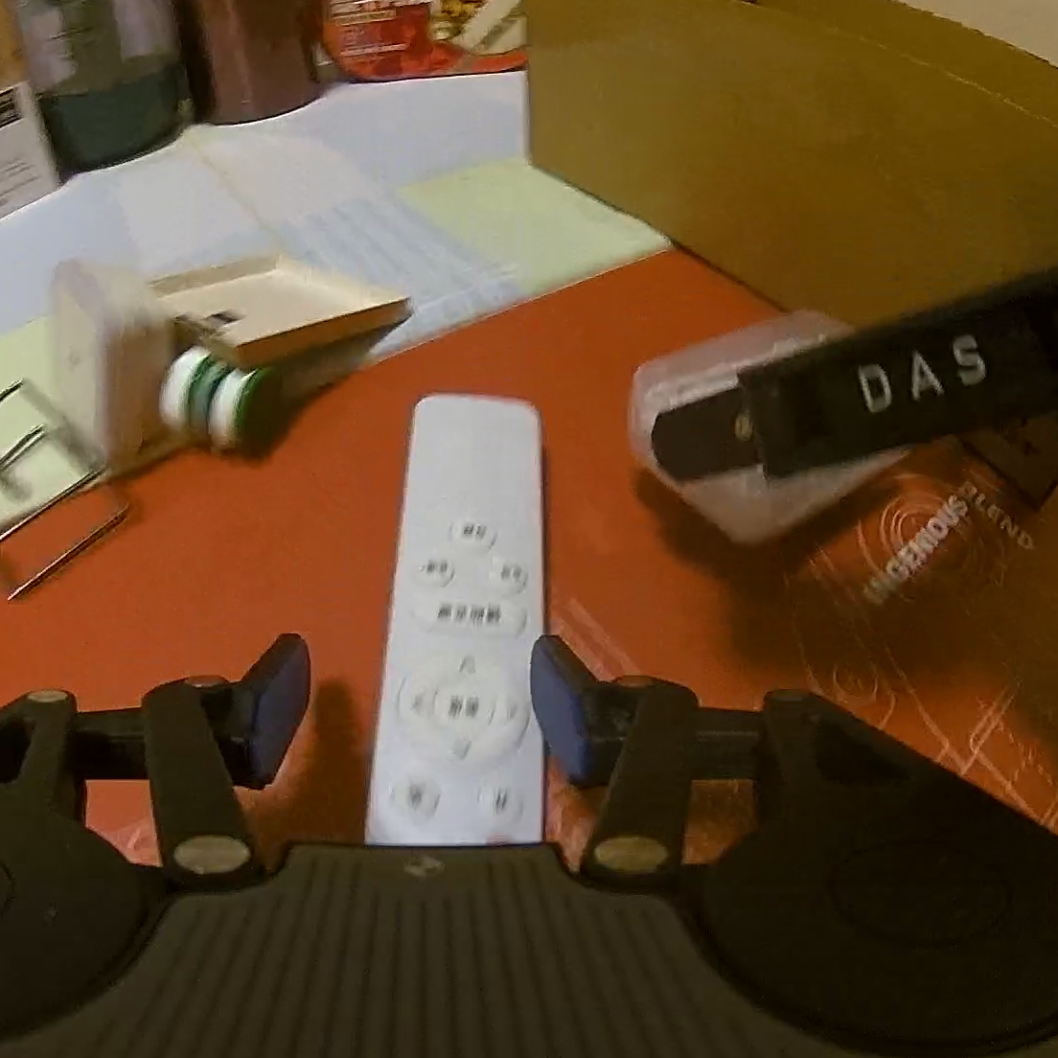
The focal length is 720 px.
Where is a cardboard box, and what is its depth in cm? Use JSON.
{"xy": [863, 158], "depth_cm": 20.8}
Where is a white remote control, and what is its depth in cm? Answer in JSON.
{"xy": [459, 743], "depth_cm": 14.6}
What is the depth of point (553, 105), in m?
0.351
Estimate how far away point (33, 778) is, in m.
0.070
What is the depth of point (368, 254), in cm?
33.4
